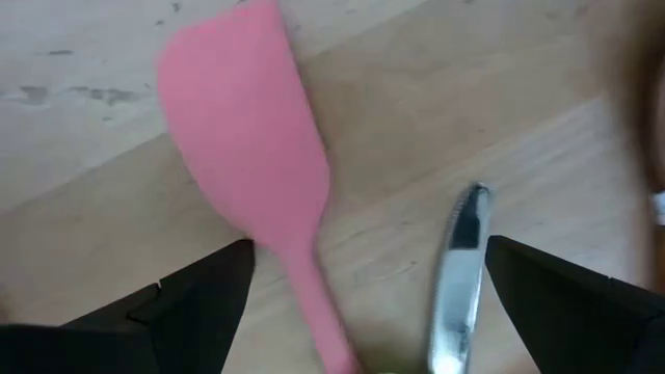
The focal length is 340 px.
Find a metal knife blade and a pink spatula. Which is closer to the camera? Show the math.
Metal knife blade: at (456, 281), depth ≈ 11.7 cm
Pink spatula: at (255, 156), depth ≈ 9.6 cm
Compare the depths: 9.6 < 11.7
Closer: pink spatula
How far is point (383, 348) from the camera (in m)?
0.12
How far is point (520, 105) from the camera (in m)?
0.10
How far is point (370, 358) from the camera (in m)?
0.12
